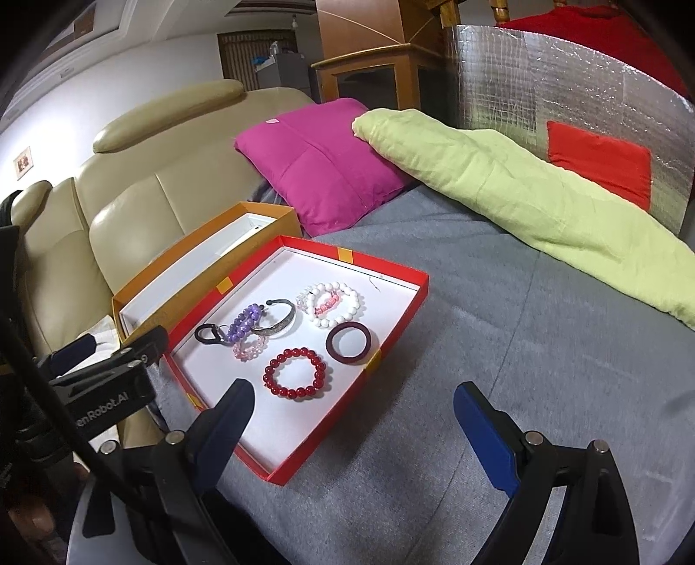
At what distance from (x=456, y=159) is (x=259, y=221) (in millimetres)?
399

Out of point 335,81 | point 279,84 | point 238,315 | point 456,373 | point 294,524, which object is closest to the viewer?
point 294,524

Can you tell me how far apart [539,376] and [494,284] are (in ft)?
0.48

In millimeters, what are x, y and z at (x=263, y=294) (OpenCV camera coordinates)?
(-128, -17, 367)

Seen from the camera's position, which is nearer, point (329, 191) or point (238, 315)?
point (238, 315)

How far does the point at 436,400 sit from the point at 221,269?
0.34 metres

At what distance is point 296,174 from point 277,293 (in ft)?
0.86

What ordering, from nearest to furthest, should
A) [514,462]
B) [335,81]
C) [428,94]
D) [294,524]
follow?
[514,462], [294,524], [428,94], [335,81]

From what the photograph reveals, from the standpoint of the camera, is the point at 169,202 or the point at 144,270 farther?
the point at 169,202

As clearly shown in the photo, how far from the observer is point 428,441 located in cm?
19.7

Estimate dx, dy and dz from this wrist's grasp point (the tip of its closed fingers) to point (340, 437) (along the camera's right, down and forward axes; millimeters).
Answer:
(-11, 78, 83)

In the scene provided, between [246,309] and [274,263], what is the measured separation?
11.4cm

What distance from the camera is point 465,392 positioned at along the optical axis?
0.332 feet

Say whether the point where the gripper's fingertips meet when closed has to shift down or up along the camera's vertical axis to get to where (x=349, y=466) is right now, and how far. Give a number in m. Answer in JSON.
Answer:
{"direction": "down", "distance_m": 0.097}

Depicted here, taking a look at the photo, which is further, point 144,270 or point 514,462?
point 144,270

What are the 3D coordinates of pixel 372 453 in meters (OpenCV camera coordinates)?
(0.017, 0.122, 0.199)

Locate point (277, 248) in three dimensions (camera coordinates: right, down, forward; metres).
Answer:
(-0.126, -0.098, 0.431)

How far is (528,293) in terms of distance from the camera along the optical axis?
30.1 centimetres

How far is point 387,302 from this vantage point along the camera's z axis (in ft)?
1.03

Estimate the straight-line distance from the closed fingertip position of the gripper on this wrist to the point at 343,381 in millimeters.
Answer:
124

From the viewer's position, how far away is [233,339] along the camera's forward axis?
0.30 m

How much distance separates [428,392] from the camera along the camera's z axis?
23.0 centimetres

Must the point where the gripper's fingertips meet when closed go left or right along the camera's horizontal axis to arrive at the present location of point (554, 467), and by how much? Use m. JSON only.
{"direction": "right", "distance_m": 0.058}

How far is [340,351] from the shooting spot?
273 mm

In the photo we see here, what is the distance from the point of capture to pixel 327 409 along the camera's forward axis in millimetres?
230

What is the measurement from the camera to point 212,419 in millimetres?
77

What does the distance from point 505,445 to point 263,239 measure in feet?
1.40
